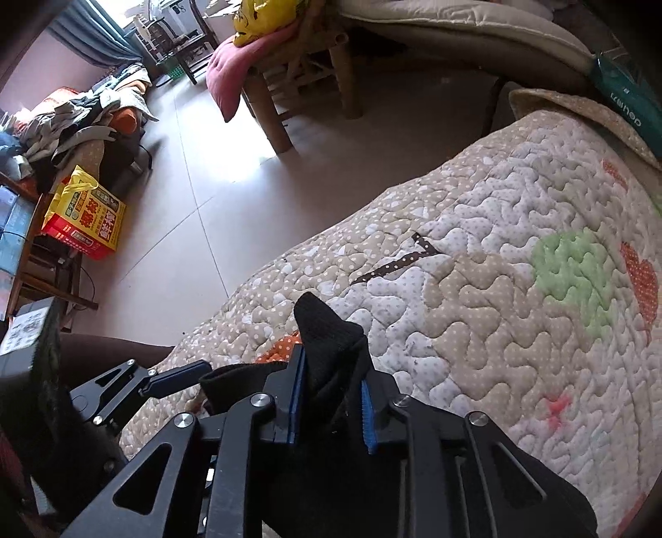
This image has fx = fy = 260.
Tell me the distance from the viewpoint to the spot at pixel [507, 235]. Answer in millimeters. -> 141
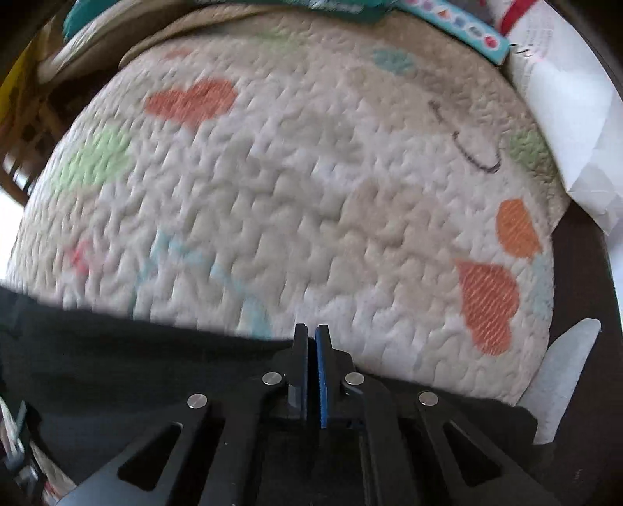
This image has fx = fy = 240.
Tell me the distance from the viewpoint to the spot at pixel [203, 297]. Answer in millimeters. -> 136
